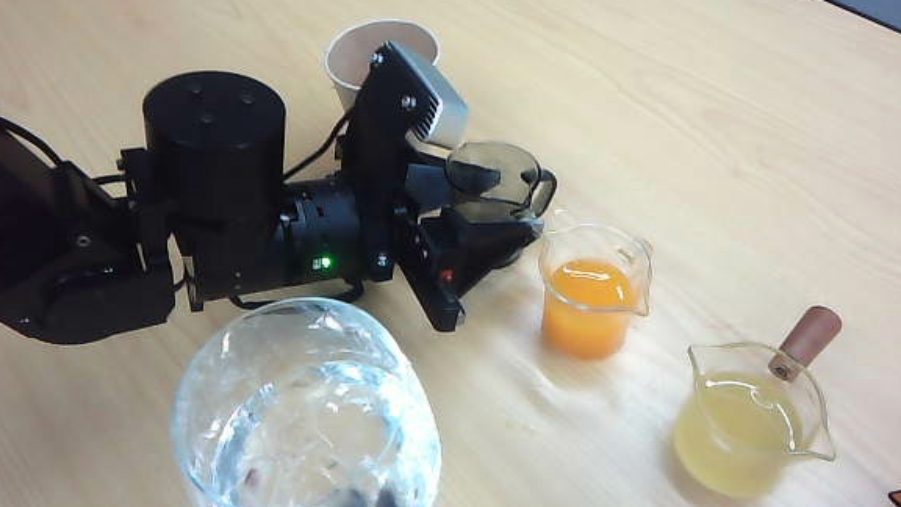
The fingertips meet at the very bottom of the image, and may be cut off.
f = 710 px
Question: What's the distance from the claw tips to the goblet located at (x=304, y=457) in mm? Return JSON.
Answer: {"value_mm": 124}

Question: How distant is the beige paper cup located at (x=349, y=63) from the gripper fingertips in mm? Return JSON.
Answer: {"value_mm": 411}

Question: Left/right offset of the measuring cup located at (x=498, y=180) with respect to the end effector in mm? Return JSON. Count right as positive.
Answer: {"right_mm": 38}

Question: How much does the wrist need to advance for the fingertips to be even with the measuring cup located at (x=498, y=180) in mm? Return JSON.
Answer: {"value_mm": 325}

